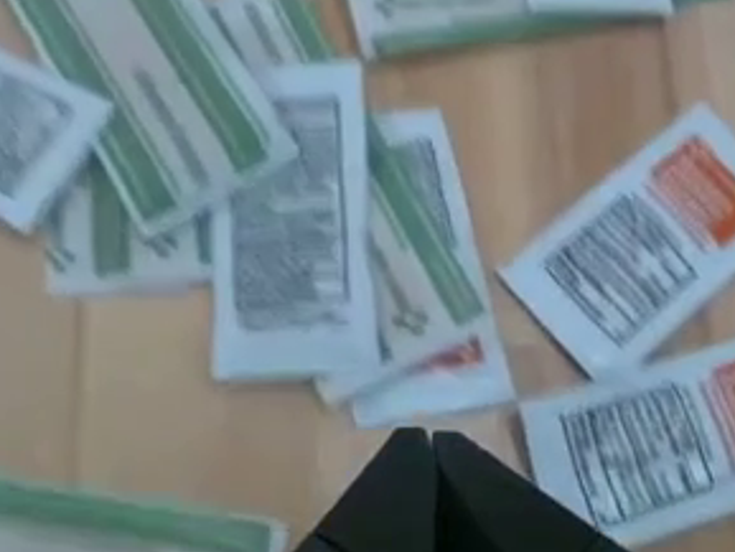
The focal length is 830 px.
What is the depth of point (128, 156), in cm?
16.4
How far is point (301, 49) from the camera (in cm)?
17.4
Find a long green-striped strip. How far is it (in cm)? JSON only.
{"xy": [8, 540], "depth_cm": 14.3}
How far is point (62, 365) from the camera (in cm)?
15.2
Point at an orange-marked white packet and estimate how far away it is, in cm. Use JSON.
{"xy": [695, 431], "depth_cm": 15.7}
